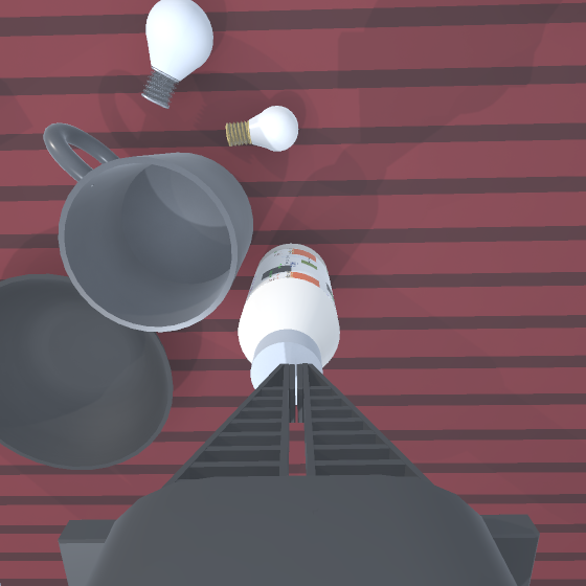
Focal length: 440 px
How far back from the lens is the mug @ <150, 231>? [centimeters] around 29.5 centimeters
How far back from the lens is the bottle @ <289, 313>? [centimeters] around 19.9 centimeters
How far back from the lens is the bulb @ <266, 130>? [centimeters] around 25.4 centimeters
How far back from the lens is the bowl @ <75, 378>? [centimeters] around 33.2 centimeters
How far back from the lens is the point at <549, 514>? [centimeters] around 37.3 centimeters
How far back from the lens is the point at <108, 163>? [centimeters] around 20.8 centimeters
Estimate depth: the point at <223, 37>. [centimeters] around 26.0 centimeters
